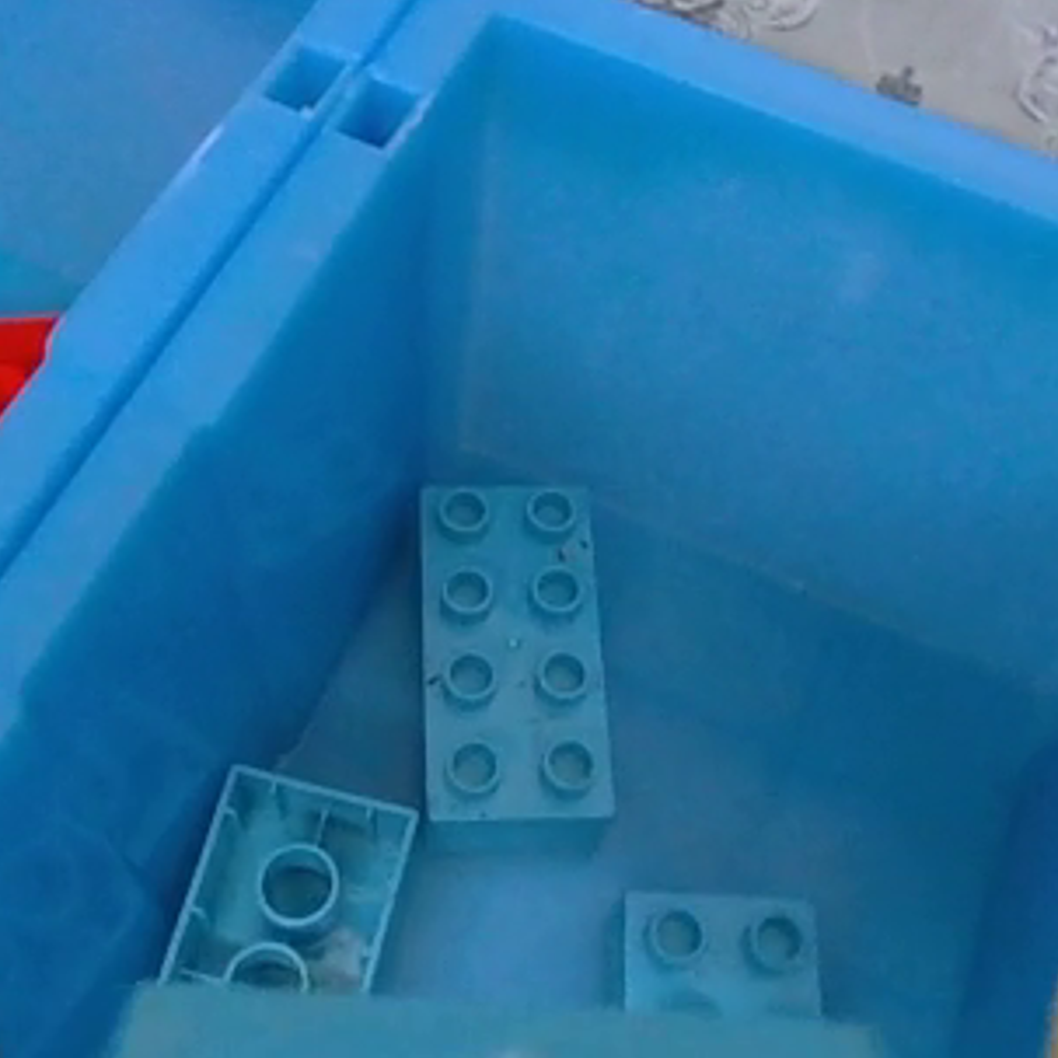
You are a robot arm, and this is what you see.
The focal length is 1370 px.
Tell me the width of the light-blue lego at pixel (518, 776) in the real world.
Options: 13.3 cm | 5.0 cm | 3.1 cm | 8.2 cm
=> 3.1 cm
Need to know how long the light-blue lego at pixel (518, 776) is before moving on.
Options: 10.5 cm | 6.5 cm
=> 6.5 cm
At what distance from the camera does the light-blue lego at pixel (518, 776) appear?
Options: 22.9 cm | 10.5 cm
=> 22.9 cm
